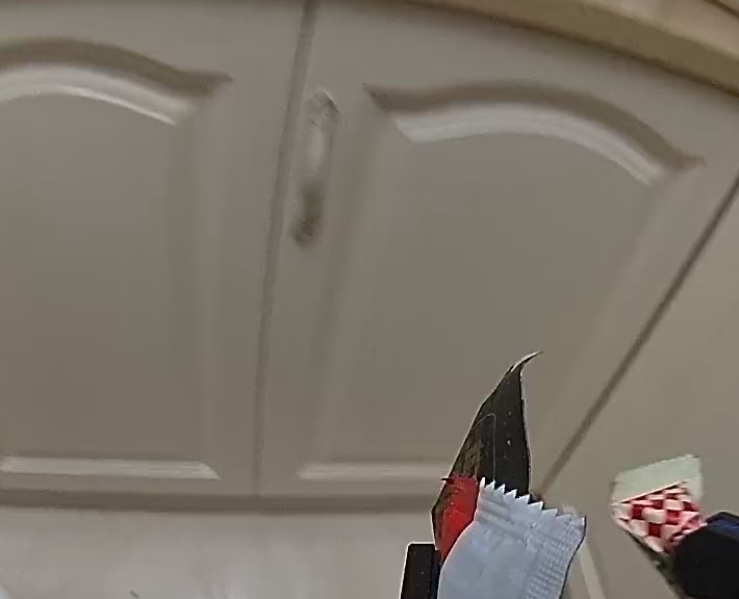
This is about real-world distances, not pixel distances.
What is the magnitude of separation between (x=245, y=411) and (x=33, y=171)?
0.40m

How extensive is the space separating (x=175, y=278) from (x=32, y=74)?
9.96 inches

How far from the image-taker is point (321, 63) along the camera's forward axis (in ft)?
1.66

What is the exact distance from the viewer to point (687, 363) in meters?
0.69

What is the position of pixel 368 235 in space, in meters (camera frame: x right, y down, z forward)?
(-0.001, -0.062, 0.634)

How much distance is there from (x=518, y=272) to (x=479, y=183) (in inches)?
5.08

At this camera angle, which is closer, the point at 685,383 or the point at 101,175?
the point at 101,175

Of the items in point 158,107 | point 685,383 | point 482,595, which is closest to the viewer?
point 482,595

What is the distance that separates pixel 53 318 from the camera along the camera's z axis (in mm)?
639

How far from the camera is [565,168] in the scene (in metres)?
0.60

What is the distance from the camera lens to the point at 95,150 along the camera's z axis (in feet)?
1.72

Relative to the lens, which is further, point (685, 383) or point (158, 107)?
point (685, 383)

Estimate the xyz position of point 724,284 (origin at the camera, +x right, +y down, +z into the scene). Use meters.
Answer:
(0.378, -0.027, 0.631)

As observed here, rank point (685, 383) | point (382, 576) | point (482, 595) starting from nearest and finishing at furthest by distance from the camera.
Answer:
1. point (482, 595)
2. point (685, 383)
3. point (382, 576)

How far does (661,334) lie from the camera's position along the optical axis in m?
0.74

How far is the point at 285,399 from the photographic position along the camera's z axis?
2.567ft

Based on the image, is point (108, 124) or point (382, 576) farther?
point (382, 576)

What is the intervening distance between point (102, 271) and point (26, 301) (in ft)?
0.32

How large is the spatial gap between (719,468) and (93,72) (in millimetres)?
718

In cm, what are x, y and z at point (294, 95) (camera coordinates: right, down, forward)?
(-6.5, -17.0, 52.3)

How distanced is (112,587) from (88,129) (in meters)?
0.63

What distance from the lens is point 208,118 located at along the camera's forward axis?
526mm

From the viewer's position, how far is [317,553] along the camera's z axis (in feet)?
3.00
